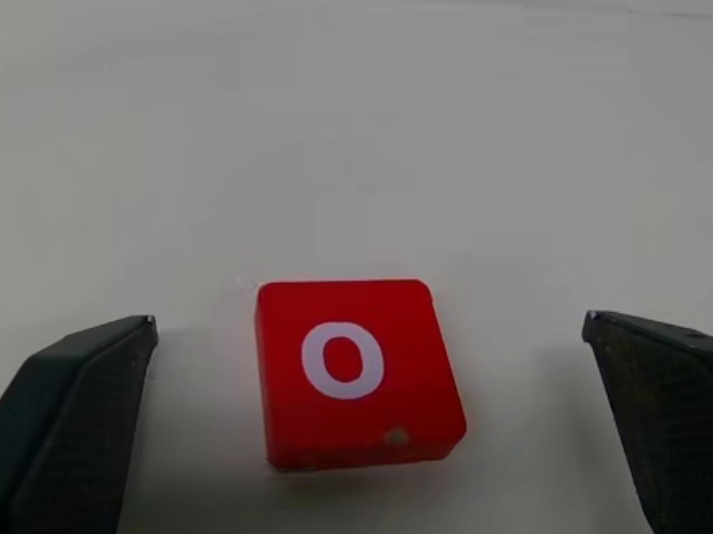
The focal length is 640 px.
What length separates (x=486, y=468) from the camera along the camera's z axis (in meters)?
0.109

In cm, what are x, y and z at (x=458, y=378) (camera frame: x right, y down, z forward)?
(1.9, 2.1, 11.9)

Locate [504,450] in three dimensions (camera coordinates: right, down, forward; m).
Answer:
(0.025, 0.032, 0.111)

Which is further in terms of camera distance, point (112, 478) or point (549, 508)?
point (549, 508)

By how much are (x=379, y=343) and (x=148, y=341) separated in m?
0.038

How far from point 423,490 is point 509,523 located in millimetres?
14

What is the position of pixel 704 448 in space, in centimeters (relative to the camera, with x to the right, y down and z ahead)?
(4.0, 2.1, 7.5)

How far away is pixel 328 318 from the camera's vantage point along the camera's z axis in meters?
0.106

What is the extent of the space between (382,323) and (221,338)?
0.096 feet

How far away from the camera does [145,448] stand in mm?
98

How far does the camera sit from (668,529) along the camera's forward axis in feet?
0.267

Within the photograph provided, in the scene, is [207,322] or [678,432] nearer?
[678,432]

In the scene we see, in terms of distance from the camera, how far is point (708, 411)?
7.4 cm

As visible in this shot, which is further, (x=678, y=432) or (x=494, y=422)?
(x=494, y=422)

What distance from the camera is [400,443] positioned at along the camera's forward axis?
9.6cm

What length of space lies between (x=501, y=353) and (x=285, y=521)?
0.167 feet

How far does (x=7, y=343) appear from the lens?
0.337ft

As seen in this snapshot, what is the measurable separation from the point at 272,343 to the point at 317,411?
0.043 feet

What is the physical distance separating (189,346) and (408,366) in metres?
0.038

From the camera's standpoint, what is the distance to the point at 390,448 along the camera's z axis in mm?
97

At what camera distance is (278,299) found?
0.348 feet
